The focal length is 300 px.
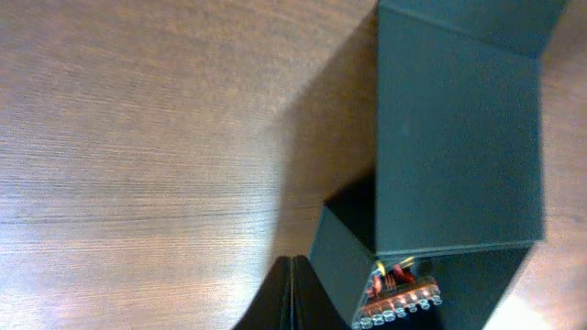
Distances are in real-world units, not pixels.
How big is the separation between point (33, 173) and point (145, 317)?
0.15 m

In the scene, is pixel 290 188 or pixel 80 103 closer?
pixel 80 103

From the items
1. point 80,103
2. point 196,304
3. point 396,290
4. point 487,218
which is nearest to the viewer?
point 80,103

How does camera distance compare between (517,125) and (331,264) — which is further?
(517,125)

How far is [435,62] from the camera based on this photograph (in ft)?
0.78

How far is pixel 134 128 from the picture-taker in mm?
196

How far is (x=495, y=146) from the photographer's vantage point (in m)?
0.26

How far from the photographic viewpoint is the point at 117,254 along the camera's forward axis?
22.6 centimetres

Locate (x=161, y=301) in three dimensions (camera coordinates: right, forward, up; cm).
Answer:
(-11.6, 25.8, -11.8)

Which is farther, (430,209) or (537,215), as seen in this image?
(537,215)

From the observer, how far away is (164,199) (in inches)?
8.74

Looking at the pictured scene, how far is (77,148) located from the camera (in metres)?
0.19

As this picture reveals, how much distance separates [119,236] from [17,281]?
7.2 cm

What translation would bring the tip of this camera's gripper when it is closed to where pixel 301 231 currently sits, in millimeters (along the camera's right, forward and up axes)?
(7, 186, -28)

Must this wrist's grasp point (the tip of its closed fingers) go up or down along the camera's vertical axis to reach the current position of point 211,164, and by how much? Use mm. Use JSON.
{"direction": "up", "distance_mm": 35}

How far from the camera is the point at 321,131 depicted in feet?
0.81

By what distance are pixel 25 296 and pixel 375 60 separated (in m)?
0.32

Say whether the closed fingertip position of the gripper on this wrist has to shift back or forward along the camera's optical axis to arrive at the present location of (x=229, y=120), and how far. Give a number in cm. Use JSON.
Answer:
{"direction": "forward", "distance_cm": 12.1}

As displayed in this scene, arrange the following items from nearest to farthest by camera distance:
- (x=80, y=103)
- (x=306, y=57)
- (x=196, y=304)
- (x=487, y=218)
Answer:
(x=80, y=103), (x=306, y=57), (x=487, y=218), (x=196, y=304)

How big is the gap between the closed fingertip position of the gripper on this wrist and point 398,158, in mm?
148

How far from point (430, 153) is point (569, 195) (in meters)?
0.37

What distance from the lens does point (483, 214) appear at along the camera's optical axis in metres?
0.25

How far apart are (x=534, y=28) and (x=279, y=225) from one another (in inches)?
12.11

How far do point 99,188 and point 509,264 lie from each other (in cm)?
37.8

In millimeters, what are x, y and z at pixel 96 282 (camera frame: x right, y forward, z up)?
(-154, 229, -91)

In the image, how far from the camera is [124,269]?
233mm

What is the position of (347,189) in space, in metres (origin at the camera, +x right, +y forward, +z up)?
(0.049, 0.281, -0.022)
